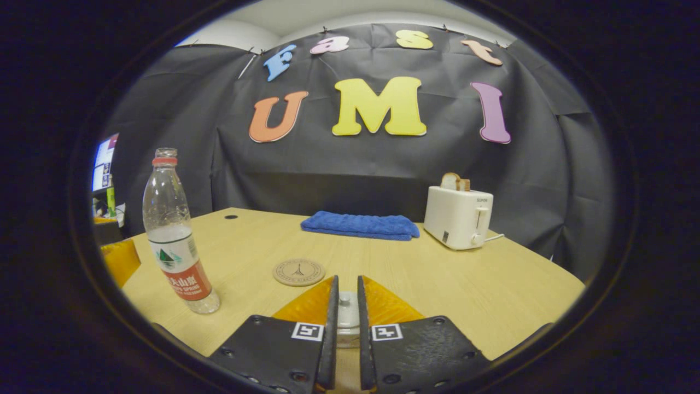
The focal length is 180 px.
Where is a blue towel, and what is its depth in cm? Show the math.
Position in the image: (387, 227)
Opposite edges: (302, 221), (417, 229)
Apparent size = √((417 − 302)² + (229 − 221)²) = 115 px
Real size ≈ 36.3 cm
Depth = focal length × real size ÷ apparent size = 180 × 36.3 ÷ 115 = 56.8 cm
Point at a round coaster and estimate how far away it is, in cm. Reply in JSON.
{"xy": [297, 271], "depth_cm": 29.3}
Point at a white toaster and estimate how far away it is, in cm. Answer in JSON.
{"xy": [458, 209], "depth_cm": 38.3}
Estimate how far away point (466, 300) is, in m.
0.20
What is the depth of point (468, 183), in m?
0.43
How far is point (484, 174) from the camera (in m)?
0.53
